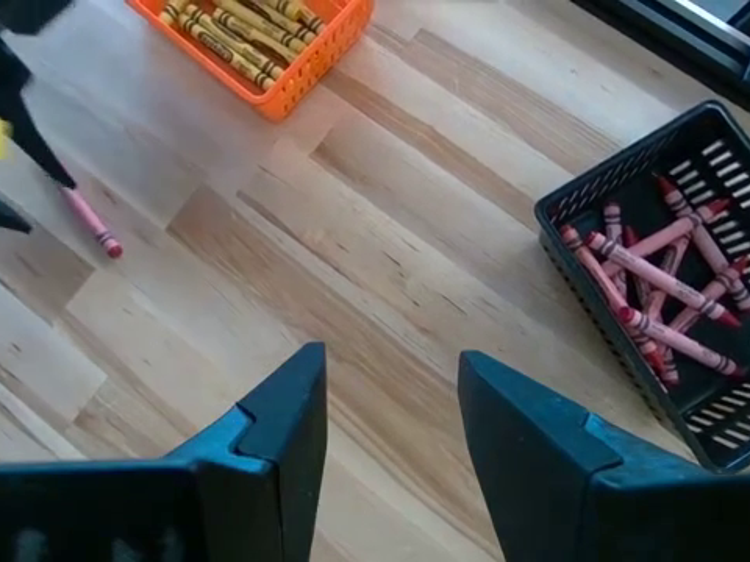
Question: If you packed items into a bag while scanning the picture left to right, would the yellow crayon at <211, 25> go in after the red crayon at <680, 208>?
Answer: no

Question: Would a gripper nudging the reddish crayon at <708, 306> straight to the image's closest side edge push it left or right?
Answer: right

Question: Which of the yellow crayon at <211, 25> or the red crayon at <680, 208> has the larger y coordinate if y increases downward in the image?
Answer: the red crayon

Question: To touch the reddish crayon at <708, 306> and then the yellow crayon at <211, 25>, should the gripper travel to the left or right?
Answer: left

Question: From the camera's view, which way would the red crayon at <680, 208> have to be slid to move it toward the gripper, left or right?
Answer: left

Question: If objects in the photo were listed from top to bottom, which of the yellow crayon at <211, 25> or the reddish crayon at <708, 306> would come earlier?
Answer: the yellow crayon

